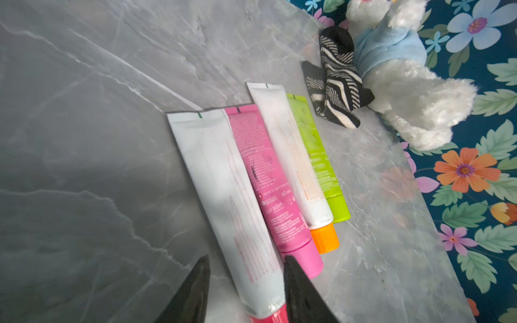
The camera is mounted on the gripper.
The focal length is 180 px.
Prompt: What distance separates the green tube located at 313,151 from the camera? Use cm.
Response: 19.4 centimetres

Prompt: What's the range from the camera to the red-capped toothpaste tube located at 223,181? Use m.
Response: 0.130 metres

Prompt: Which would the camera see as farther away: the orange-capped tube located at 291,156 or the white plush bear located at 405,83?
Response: the white plush bear

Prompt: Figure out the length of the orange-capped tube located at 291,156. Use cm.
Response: 17.2 centimetres

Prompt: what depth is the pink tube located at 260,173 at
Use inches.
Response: 5.9 inches

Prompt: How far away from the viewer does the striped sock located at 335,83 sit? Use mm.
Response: 274 millimetres

